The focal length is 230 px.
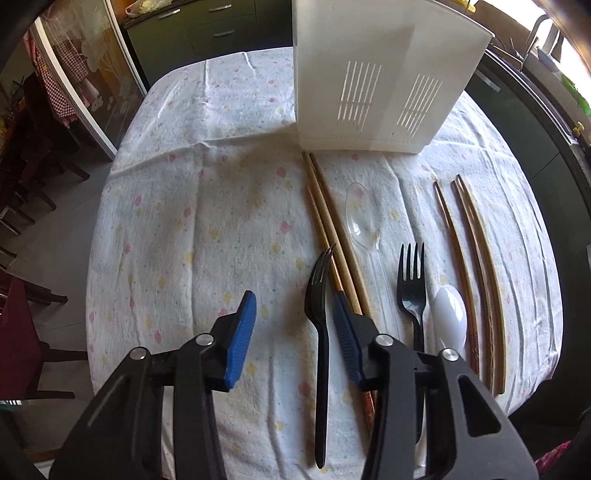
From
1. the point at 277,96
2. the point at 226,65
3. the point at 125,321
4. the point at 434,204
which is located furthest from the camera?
the point at 226,65

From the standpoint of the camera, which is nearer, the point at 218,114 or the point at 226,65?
the point at 218,114

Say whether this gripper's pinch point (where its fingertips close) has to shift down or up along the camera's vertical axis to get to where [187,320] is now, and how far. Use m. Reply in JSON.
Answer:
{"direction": "down", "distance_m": 0.022}

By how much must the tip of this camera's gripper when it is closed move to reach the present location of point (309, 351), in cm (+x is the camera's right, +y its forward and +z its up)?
(1.1, 1.0, -3.9)

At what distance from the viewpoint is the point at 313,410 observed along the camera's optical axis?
0.125 metres

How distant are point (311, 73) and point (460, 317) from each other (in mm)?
216

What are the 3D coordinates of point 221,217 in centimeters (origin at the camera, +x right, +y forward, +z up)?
(-5.7, 17.4, 1.9)

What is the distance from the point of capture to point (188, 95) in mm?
243

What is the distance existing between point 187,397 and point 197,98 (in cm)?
31.4

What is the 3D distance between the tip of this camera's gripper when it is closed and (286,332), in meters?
0.030

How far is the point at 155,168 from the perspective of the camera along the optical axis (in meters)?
0.194

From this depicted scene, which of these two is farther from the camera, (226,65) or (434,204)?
(226,65)

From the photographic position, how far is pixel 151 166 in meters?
0.195

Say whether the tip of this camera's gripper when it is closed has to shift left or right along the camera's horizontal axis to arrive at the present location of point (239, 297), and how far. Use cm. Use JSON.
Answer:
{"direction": "left", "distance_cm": 3.8}

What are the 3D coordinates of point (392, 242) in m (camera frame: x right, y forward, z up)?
(0.078, 0.168, 0.000)

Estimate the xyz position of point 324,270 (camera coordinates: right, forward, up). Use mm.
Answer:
(21, 158, -20)

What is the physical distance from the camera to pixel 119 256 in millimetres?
162

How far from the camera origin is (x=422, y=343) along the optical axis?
13.6 centimetres

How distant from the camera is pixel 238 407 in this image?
0.124 meters

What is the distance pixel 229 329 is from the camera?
88 millimetres

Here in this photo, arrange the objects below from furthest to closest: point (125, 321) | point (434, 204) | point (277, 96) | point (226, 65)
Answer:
1. point (226, 65)
2. point (277, 96)
3. point (434, 204)
4. point (125, 321)

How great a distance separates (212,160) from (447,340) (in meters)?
0.254

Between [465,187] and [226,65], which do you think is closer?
[465,187]

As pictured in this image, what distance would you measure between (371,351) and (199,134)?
9.57 inches

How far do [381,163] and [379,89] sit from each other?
0.077 meters

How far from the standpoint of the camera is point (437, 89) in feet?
0.391

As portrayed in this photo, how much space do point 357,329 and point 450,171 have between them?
8.40 inches
